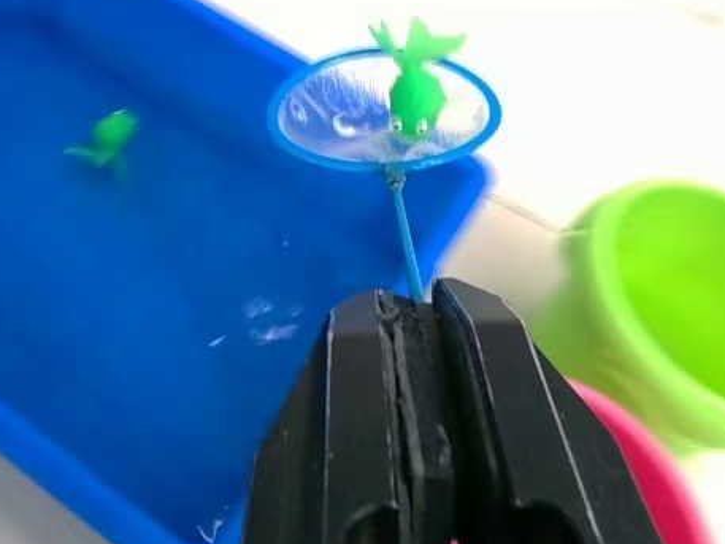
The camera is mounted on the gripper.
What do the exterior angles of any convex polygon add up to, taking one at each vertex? They always add up to 360 degrees.
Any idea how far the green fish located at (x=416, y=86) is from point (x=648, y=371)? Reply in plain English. The Euclidean distance from the green fish located at (x=416, y=86) to point (x=648, y=371) measures 12.8 centimetres.
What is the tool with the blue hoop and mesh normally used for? Scooping things out of water
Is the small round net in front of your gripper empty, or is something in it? Something is in it
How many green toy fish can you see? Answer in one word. Two
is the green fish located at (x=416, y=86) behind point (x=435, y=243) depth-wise No.
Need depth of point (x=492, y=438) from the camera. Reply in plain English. The estimated depth of point (x=492, y=438) from the camera is 6.2 centimetres.
